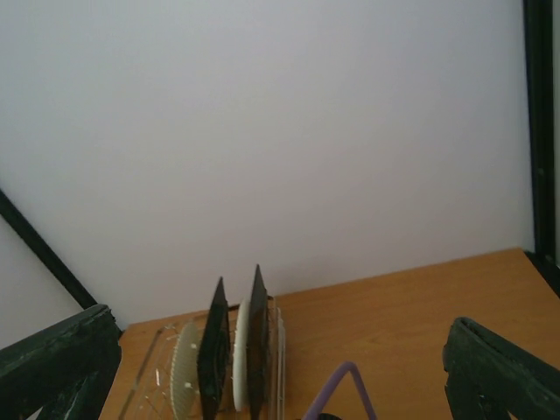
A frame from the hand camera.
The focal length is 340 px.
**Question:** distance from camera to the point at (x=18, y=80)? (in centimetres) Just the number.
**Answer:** 72.6

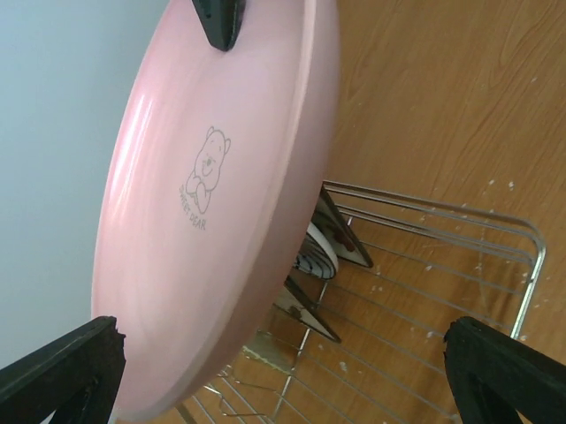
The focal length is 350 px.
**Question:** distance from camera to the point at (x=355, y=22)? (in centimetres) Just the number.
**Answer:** 56.6

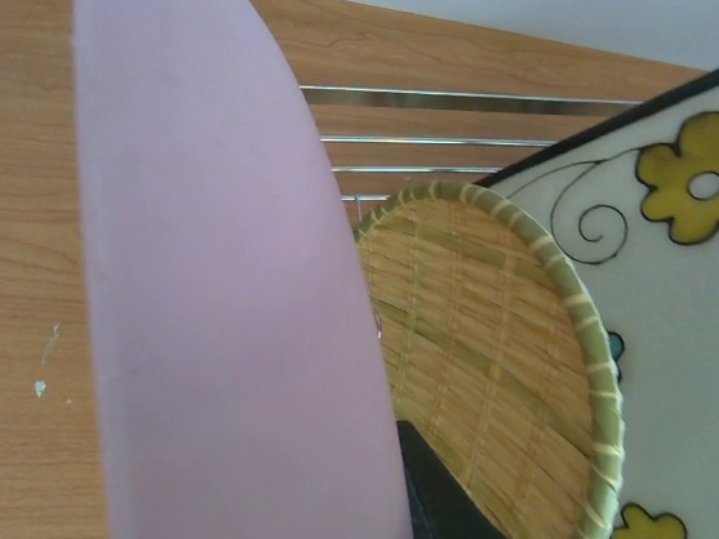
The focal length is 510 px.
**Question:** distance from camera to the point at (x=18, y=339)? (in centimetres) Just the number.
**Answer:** 26.9

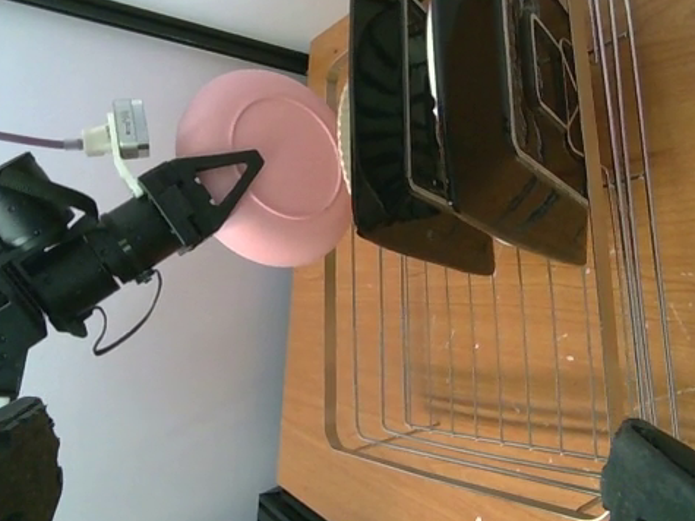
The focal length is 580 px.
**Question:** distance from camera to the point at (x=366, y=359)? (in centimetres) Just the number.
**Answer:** 71.0

